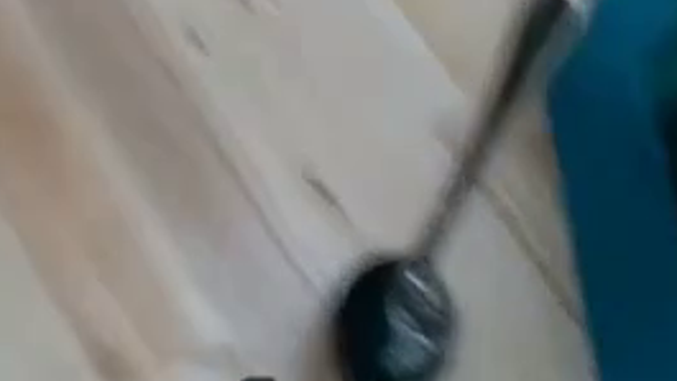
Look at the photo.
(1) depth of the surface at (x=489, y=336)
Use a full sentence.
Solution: The camera is separated from the surface at (x=489, y=336) by 0.304 m.
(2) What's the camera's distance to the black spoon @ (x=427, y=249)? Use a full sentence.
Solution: The camera sees the black spoon @ (x=427, y=249) at a depth of 0.310 m.
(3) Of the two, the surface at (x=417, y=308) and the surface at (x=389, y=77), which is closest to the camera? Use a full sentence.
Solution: Measured from the camera, the closer of the surface at (x=417, y=308) and the surface at (x=389, y=77) is the surface at (x=417, y=308).
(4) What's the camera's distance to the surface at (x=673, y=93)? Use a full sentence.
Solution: Judging by eye, the surface at (x=673, y=93) is 0.297 m from the camera.
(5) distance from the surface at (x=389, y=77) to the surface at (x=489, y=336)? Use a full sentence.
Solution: The distance separating the surface at (x=389, y=77) and the surface at (x=489, y=336) is roughly 0.107 m.
